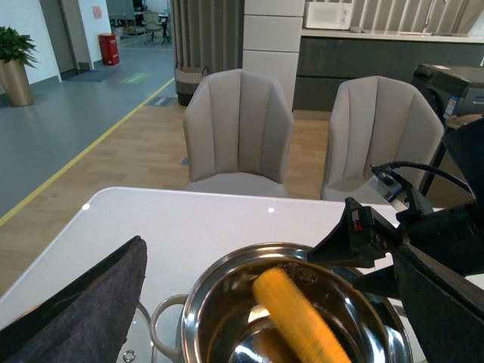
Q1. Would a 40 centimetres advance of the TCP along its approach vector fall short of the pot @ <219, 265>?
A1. no

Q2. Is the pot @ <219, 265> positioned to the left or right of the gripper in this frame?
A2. left

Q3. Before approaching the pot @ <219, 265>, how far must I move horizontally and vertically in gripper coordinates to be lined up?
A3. left by 3.6 centimetres and down by 21.4 centimetres

